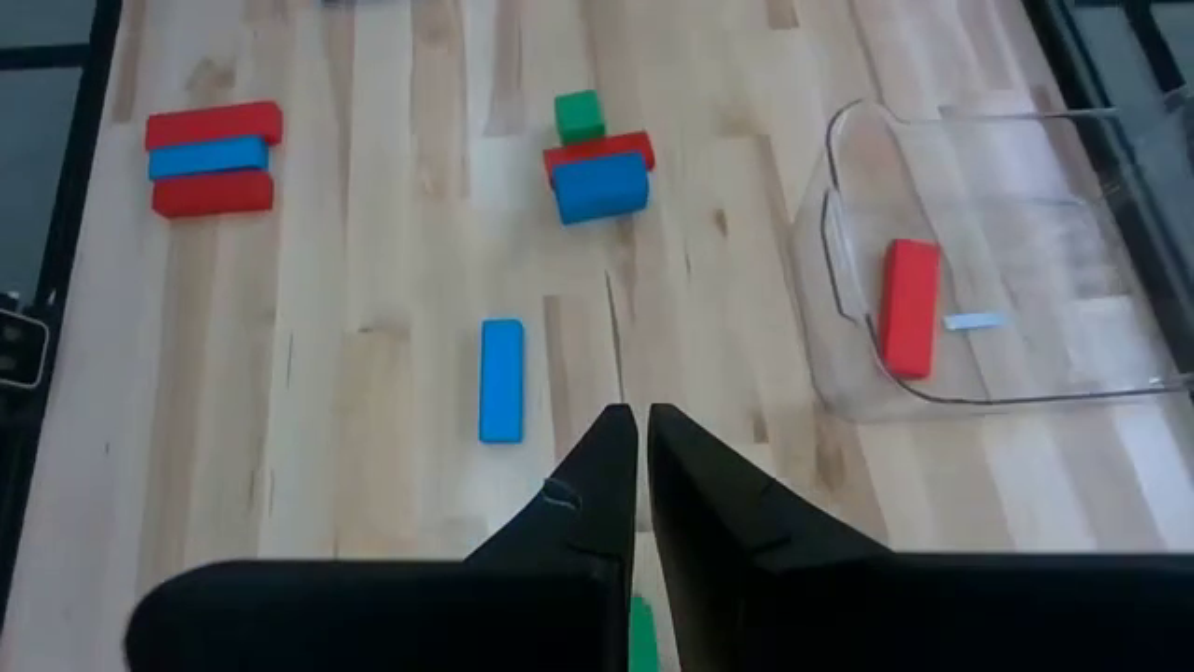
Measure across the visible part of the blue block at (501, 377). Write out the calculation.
Physical size ≈ 7.5 cm
Endpoints: (501, 320), (501, 441)
Size in pixels = 441 − 320 = 121 px
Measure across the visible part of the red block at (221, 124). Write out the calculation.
Physical size ≈ 9.5 cm
Endpoints: (145, 128), (283, 122)
Size in pixels = √((283 − 145)² + (128 − 122)²) = 138 px
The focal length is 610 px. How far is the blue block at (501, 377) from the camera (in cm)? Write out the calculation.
Distance = focal length × physical size ÷ size in pixels = 610 × 7.5 ÷ 121 = 37.8 cm
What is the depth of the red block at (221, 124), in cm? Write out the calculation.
Distance = focal length × physical size ÷ size in pixels = 610 × 9.5 ÷ 138 = 42.0 cm
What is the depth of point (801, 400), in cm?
37.9
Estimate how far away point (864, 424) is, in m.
0.374
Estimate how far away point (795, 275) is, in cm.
40.6
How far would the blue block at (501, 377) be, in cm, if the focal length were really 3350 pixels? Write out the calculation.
Distance = focal length × physical size ÷ size in pixels = 3350 × 7.5 ÷ 121 = 207.6 cm
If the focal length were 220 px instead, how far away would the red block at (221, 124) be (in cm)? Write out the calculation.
Distance = focal length × physical size ÷ size in pixels = 220 × 9.5 ÷ 138 = 15.1 cm
